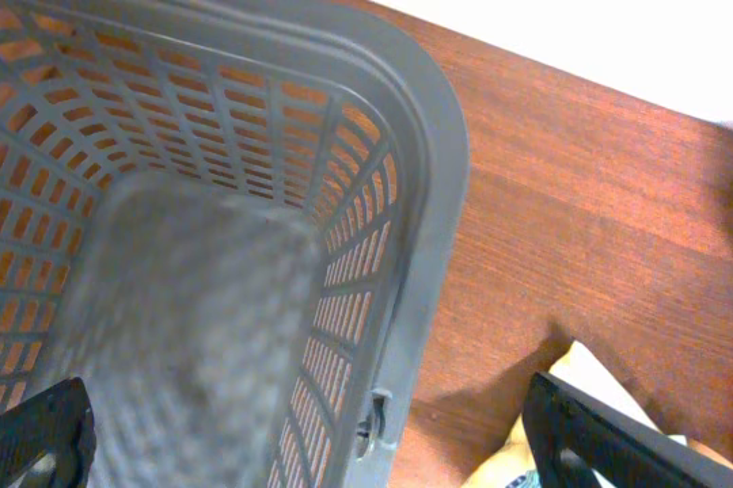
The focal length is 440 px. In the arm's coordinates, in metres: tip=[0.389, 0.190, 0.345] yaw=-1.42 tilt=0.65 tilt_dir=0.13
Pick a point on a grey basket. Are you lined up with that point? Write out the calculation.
Grey basket: at (220, 141)
Going straight down, the gripper lands at: (304, 347)
Error right in the image ≈ -0.066 m
Error up in the image ≈ 0.155 m
Image right, in the arm's axes = (cos(yaw), sin(yaw)) = (cos(-1.42), sin(-1.42)) = (0.150, -0.989)
Image up, in the arm's axes = (-sin(yaw), cos(yaw)) = (0.989, 0.150)
Move = error right × image right + error up × image up = -0.066 × (0.150, -0.989) + 0.155 × (0.989, 0.150) = (0.143, 0.089) m
Goal = tip + move = (0.389, 0.190) + (0.143, 0.089) = (0.532, 0.279) m
Length of the move = √(0.143² + 0.089²) = 0.168 m
Lined up (within 0.02 m)? 0.168 ≥ 0.02, so no
